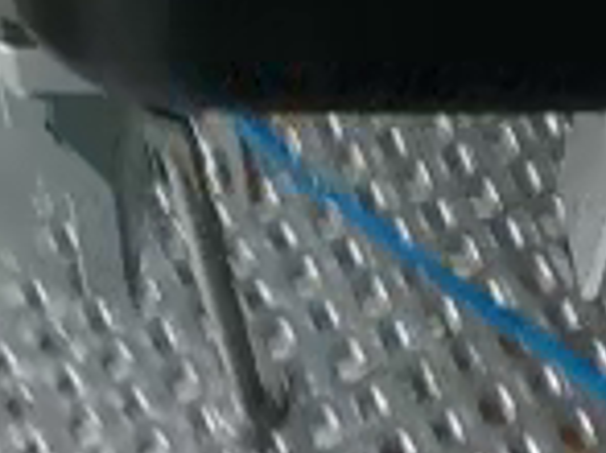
is the camera less than 20 cm away from the point at (331, 286)
No.
is the point at (533, 232) further away than 60 cm from cam
No.
Let me know the depth of the point at (183, 273). [cm] Round it.
35 cm.
What's the length of the vector from the point at (183, 273) to the point at (270, 393)? [cm] Round it.
4 cm.
How far away does the point at (406, 170) sit from the point where this was shot? [cm] Round it.
36 cm.
Say whether the point at (270, 393) is located less than 20 cm from the camera that shot this.
No.
Given 60 cm, is the point at (521, 339) nearer the camera than that?
Yes.
What's the range from the camera to the point at (579, 335)? [cm] Round it.
33 cm.
